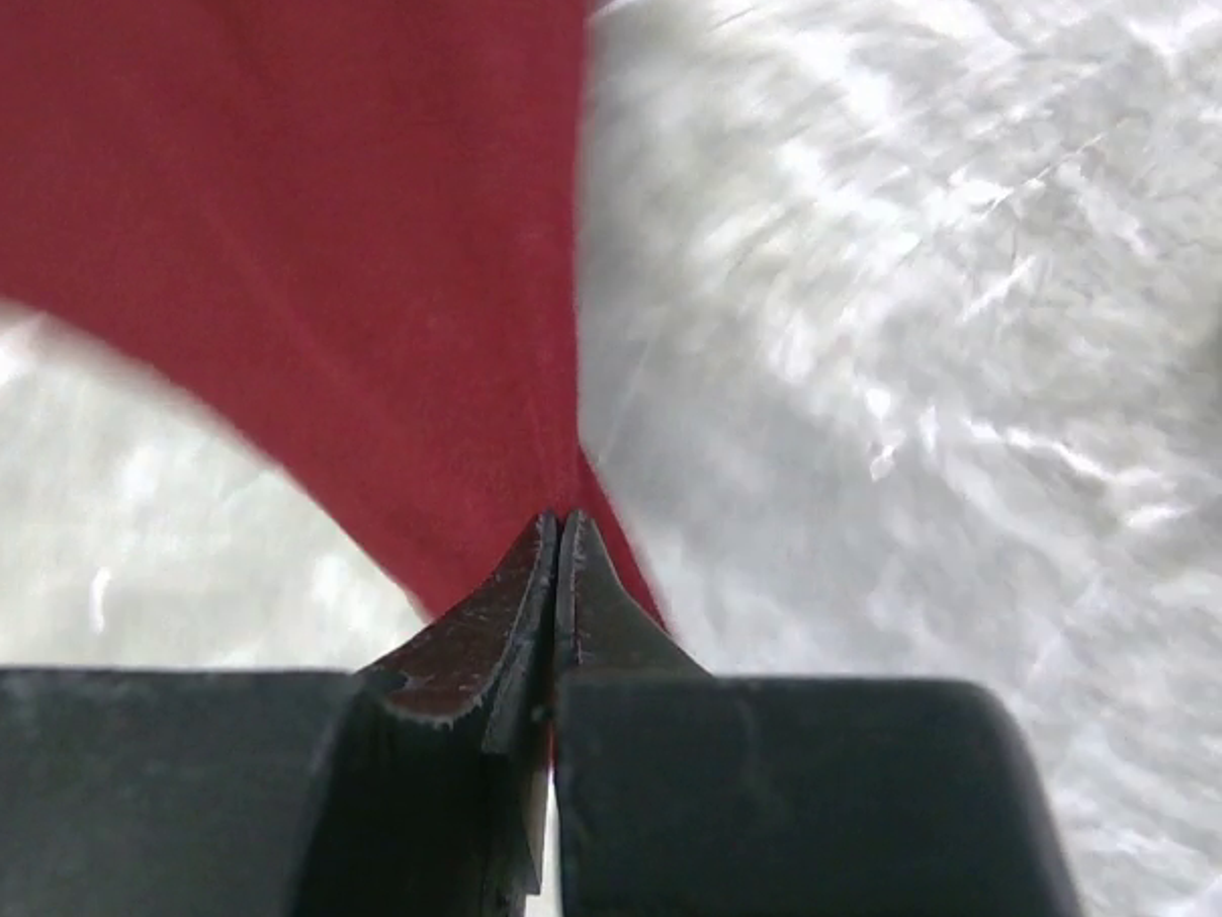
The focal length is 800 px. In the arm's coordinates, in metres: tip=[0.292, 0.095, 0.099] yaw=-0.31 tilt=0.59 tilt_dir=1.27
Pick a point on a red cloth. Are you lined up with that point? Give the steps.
Red cloth: pixel (332, 215)
Where the gripper would land: (580, 399)
Offset right in the picture ≈ -0.069 m
Offset up in the picture ≈ 0.056 m
Picture right, in the arm's axes = (cos(yaw), sin(yaw)) = (cos(-0.31), sin(-0.31)) = (0.952, -0.305)
Picture up, in the arm's axes = (-sin(yaw), cos(yaw)) = (0.305, 0.952)
Move = offset right × picture right + offset up × picture up = -0.069 × (0.952, -0.305) + 0.056 × (0.305, 0.952) = (-0.049, 0.074) m
Goal = tip + move = (0.292, 0.095) + (-0.049, 0.074) = (0.243, 0.169) m
Distance to move = √((-0.049)² + 0.074²) = 0.089 m
Lined up (within 0.02 m)? 0.089 ≥ 0.02, so no
